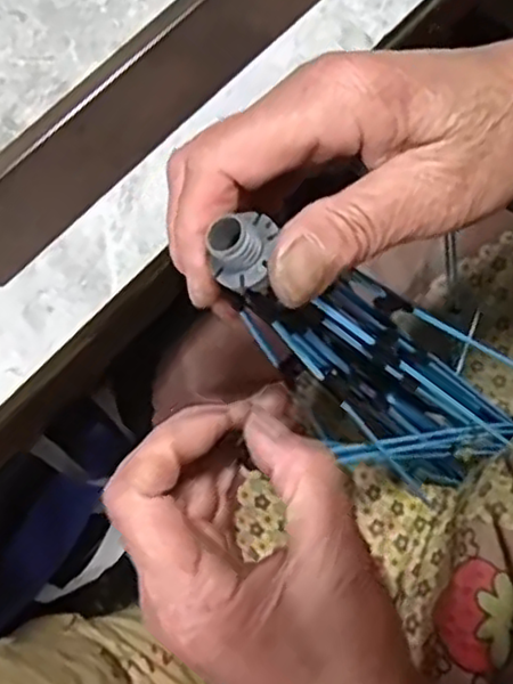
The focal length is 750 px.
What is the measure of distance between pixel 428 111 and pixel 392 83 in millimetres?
13

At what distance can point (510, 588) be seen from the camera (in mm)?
371

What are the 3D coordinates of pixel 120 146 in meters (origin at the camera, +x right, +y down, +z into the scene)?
(-0.061, -0.088, 0.336)

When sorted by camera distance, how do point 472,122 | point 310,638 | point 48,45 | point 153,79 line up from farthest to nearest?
point 48,45 → point 153,79 → point 310,638 → point 472,122

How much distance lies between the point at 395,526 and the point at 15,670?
31.7 cm

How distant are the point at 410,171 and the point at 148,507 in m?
0.128

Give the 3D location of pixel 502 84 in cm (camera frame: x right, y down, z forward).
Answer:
(7.4, -7.8, 22.1)

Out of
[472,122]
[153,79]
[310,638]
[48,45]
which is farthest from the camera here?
[48,45]

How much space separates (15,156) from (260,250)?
0.162 meters

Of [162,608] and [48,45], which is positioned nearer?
[162,608]

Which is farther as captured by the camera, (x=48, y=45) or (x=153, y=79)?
(x=48, y=45)

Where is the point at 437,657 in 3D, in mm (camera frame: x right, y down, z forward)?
(91, 158, 384)

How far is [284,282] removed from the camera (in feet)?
0.667

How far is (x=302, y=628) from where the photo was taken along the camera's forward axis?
0.777 ft

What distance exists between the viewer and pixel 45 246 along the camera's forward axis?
0.342 m

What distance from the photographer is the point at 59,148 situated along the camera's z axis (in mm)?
330

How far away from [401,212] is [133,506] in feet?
0.391

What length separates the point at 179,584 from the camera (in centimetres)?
22.8

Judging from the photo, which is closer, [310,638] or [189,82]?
[310,638]

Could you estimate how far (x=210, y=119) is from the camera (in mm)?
350

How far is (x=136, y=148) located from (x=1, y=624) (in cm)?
64.4

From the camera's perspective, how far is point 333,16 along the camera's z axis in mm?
351

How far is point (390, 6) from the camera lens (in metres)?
0.351
